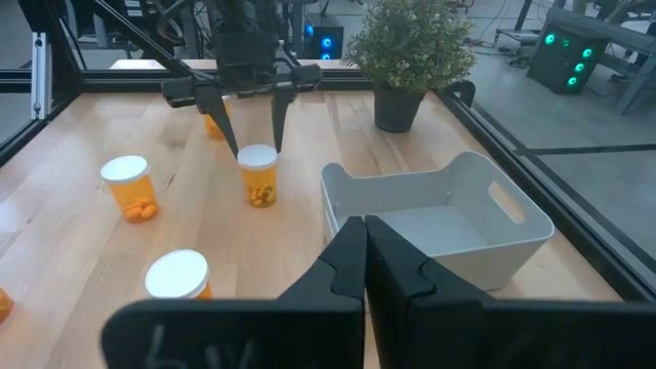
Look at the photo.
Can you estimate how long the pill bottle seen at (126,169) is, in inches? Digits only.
3.0
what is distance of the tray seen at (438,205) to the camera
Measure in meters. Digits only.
0.419
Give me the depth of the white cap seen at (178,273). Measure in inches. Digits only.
10.0
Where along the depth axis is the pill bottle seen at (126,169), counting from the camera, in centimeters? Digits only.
35.3
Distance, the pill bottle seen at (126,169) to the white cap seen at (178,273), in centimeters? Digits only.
16.4
